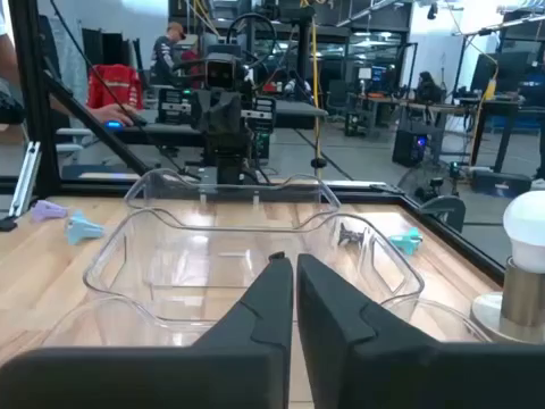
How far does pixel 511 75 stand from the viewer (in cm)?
351.8

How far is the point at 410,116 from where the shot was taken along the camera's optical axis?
4068 mm

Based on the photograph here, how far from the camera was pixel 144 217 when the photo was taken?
0.390 metres

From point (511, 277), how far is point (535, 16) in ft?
17.208

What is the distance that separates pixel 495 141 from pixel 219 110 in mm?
3985

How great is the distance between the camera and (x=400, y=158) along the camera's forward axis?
3932mm

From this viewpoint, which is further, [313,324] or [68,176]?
[68,176]

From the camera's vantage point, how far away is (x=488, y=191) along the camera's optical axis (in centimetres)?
348.8

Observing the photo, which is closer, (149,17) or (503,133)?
(503,133)

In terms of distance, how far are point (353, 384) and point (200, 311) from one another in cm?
36.4

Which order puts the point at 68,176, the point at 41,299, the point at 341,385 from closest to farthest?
1. the point at 341,385
2. the point at 41,299
3. the point at 68,176

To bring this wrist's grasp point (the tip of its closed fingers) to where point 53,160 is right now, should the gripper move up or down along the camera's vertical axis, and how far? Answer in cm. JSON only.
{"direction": "up", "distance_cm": 10.4}

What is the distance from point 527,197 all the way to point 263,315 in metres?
0.393

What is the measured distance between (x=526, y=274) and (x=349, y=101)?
15.557 feet

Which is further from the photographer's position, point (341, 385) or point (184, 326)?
point (184, 326)

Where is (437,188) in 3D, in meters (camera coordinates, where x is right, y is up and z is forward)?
(1.121, 0.111, 2.525)

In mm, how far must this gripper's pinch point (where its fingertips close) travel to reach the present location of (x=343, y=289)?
30

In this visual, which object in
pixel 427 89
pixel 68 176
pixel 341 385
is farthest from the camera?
pixel 427 89

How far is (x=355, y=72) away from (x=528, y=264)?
477.3 cm

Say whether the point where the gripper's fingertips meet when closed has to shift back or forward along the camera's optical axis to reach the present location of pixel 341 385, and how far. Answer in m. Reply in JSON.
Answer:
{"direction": "back", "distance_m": 0.043}

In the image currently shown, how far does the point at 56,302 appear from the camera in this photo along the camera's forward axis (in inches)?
15.74

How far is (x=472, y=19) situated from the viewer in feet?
14.290

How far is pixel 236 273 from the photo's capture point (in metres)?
0.486

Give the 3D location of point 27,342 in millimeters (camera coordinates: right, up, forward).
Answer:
(-233, -131, 339)

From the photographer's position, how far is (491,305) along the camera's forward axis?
411 mm

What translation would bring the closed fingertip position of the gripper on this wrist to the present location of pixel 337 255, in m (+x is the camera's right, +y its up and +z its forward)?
(0.090, -0.057, 0.445)

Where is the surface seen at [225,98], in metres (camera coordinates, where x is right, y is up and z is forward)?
(-0.070, 0.156, 0.539)
